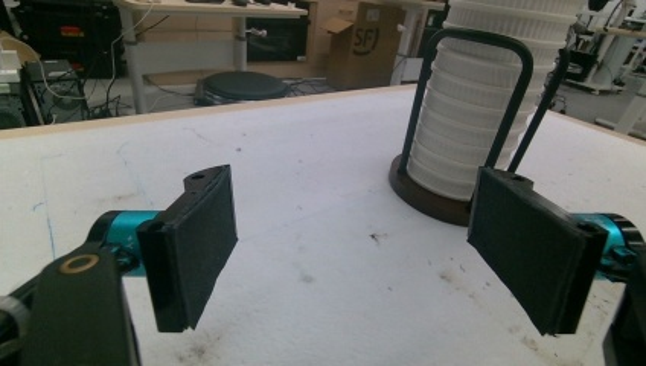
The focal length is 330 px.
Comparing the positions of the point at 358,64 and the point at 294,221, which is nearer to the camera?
the point at 294,221

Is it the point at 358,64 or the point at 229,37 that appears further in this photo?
the point at 358,64

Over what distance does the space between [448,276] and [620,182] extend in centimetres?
28.8

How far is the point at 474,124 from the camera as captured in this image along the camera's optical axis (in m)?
0.225

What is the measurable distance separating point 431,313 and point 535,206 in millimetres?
118

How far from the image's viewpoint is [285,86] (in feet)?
4.025

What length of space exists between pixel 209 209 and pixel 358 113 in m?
0.369

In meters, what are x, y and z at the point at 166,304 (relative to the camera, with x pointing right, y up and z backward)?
(-0.033, -0.025, -0.069)

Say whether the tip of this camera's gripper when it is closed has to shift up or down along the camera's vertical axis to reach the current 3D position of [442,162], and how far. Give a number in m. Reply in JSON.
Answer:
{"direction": "up", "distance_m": 0.023}

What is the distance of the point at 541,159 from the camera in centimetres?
37.6

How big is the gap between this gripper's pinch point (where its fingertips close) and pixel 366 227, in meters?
0.123

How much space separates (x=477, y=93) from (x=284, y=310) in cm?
17.9

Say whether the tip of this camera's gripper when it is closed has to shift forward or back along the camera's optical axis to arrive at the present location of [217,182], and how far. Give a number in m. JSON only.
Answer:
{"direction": "back", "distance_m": 0.024}

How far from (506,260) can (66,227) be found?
0.757 feet

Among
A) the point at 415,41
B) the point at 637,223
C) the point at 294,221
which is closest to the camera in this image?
the point at 294,221

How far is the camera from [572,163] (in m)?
0.375

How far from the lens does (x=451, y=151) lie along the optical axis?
0.239 m

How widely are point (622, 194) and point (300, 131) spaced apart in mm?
328

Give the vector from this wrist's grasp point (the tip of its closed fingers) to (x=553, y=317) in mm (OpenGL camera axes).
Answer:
(40, -22, 43)

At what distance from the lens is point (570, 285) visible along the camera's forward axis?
0.066 m

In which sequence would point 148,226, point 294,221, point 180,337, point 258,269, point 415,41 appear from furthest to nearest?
point 415,41
point 294,221
point 258,269
point 180,337
point 148,226

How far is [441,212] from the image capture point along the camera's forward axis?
0.246 metres

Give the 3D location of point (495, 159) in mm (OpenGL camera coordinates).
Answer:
(116, 16, -220)

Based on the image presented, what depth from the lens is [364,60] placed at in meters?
2.587

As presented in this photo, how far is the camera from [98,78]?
2.231 metres

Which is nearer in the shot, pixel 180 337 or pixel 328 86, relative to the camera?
pixel 180 337

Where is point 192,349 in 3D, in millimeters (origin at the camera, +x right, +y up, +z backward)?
(-57, -73, -144)
